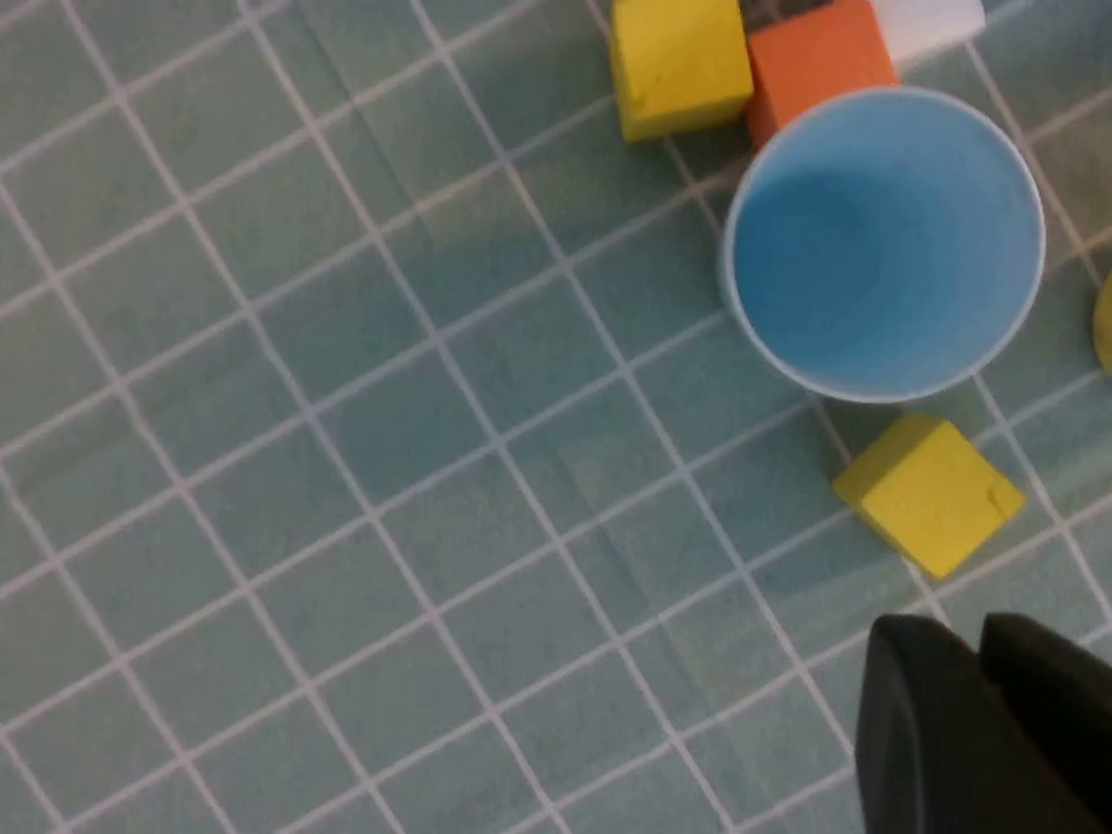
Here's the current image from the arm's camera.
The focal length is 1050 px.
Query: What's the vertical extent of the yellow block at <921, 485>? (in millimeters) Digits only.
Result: 36
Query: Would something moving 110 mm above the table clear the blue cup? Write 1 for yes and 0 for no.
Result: 1
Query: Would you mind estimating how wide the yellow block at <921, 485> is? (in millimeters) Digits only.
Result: 44
